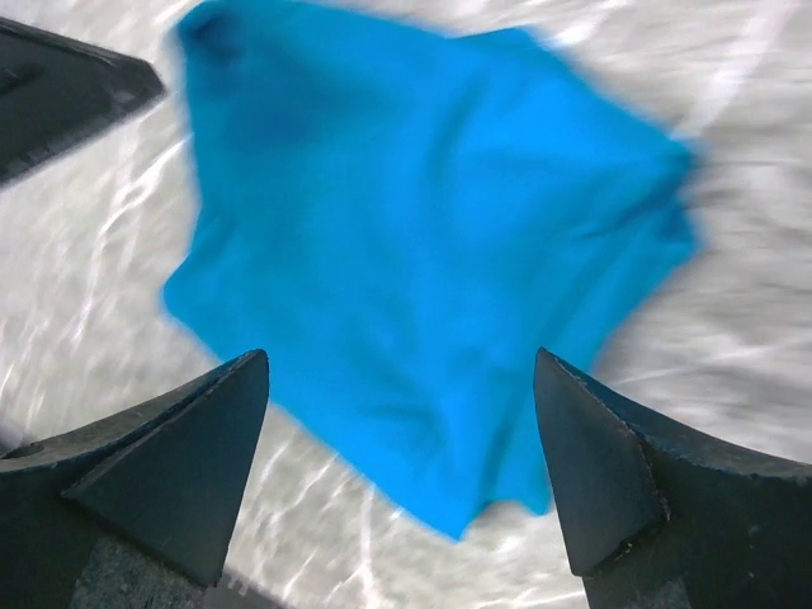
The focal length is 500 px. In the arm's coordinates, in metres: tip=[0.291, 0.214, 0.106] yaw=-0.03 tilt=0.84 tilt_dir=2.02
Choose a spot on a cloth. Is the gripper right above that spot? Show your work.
Cloth: at (429, 209)
Spot straight below the gripper: (477, 324)
Error right in the image ~ -0.023 m
Error up in the image ~ 0.047 m
Image right, in the arm's axes = (cos(yaw), sin(yaw)) = (cos(-0.03), sin(-0.03)) = (1.000, -0.030)
Image up, in the arm's axes = (-sin(yaw), cos(yaw)) = (0.030, 1.000)
Move = error right * image right + error up * image up = -0.023 * (1.000, -0.030) + 0.047 * (0.030, 1.000) = (-0.022, 0.048) m
Target = tip + move = (0.291, 0.214) + (-0.022, 0.048) = (0.269, 0.262) m
Length of the move = sqrt((-0.022)**2 + 0.048**2) = 0.053 m
Lined up (within 0.02 m)? 0.053 >= 0.02, so no
